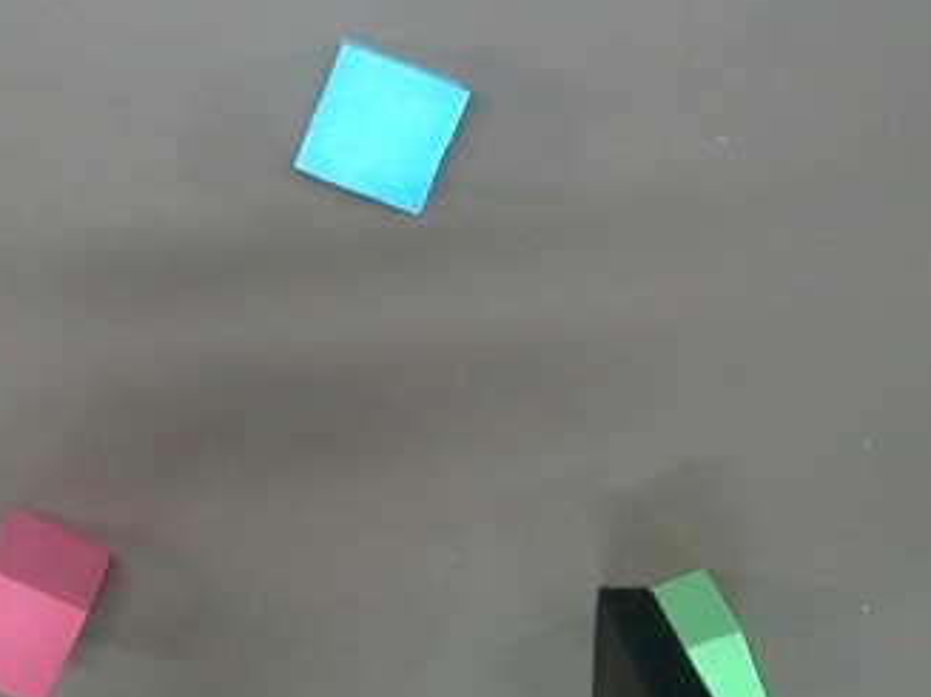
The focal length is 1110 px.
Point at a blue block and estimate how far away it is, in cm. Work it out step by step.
Position in the image: (382, 126)
Edge pixels: (356, 193), (408, 63)
Size in pixels = sqrt((408 - 356)^2 + (193 - 63)^2) = 140 px
True size: about 6.2 cm
Distance = focal length * true size / size in pixels = 1110 * 6.2 / 140 = 49.2 cm
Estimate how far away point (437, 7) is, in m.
0.538
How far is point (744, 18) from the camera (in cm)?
54.1
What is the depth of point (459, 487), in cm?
58.8
